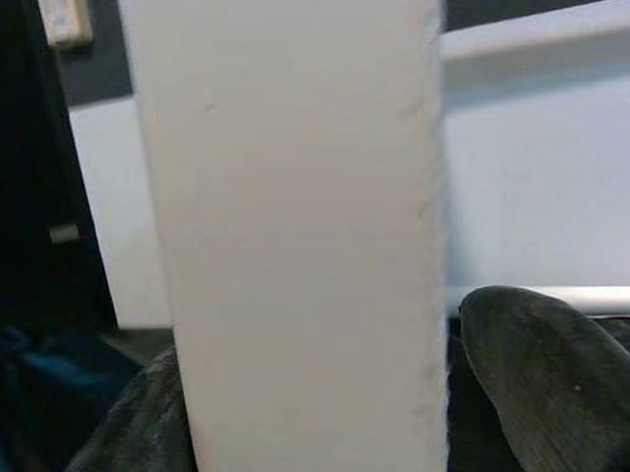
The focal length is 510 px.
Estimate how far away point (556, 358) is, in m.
0.07
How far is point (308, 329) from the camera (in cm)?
6.2
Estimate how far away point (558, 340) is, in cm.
6.9
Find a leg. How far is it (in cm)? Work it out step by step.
Location: (298, 295)
Edge pixels: (167, 284), (442, 281)
Span in pixels = √((442 − 167)² + (284 − 281)²) = 275 px
Actual span ≈ 3.4 cm
Distance from the camera = focal length × actual span ÷ span in pixels = 510 × 3.4 ÷ 275 = 6.3 cm
